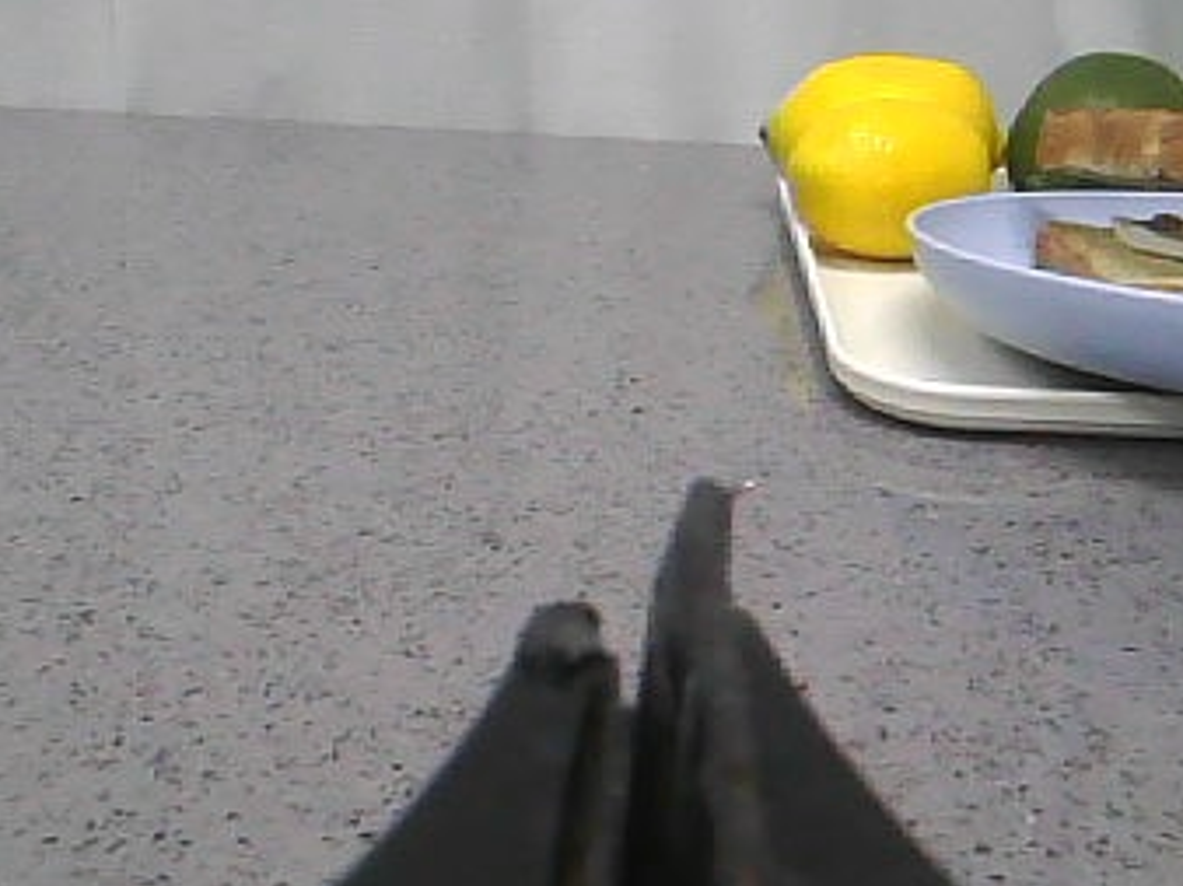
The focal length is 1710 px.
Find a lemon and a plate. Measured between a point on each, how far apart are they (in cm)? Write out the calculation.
Lemon: at (873, 162), depth ~ 58.1 cm
Plate: at (974, 260), depth ~ 44.9 cm
Difference in the image plane ~ 4.1 cm
Depth difference = 58.1 - 44.9 = 13.2 cm
Straight-line distance = sqrt(difference in the image plane**2 + depth difference**2) = sqrt(4.1**2 + 13.2**2) = 13.8 cm
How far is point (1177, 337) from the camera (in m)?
0.415
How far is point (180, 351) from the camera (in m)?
0.491
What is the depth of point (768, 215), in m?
0.673
